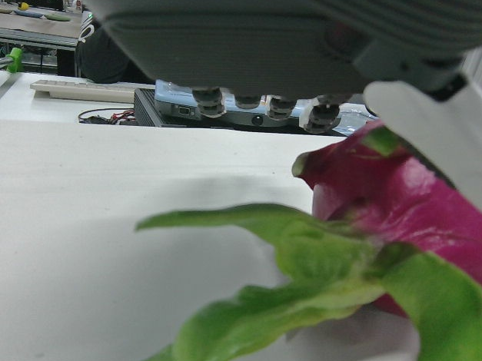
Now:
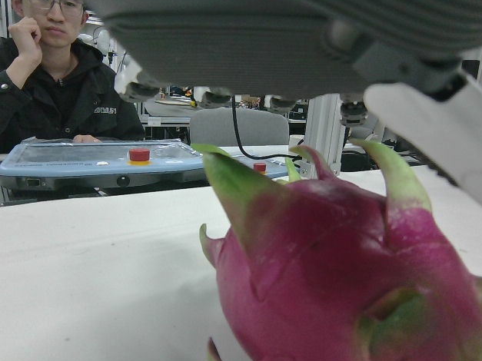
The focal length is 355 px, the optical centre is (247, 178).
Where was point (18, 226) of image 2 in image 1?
[191, 146]
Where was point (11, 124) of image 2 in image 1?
hidden
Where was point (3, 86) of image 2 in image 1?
hidden
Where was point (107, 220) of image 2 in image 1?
[260, 152]
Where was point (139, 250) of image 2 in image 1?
[297, 182]
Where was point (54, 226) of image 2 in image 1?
[219, 150]
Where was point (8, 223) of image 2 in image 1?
[183, 142]
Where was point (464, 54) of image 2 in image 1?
on the gripper
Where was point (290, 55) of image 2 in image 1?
on the gripper
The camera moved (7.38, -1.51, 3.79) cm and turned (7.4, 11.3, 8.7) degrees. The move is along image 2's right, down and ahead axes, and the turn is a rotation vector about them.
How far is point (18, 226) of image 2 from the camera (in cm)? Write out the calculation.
Same point in image 1: (191, 146)
Lens distortion: small
With the camera's turn undone = (191, 146) rotated by (-7.4, -11.3, -8.7) degrees = (115, 206)
Shift in x = 115 - 18 = 97 px
Pixels from centre = 115 - 247 = -132 px
Depth = (focal length · move right - pixels from centre · move ahead) / shift = (355 · 7.38 - (-132) · 3.79) / 97 = (2619.9 - (-500.28)) / 97 = 3120.18 / 97 = 32.2 cm
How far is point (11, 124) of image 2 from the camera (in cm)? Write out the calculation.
Same point in image 1: hidden, so can't triangulate
Depth by eye ≈ 100.2 cm
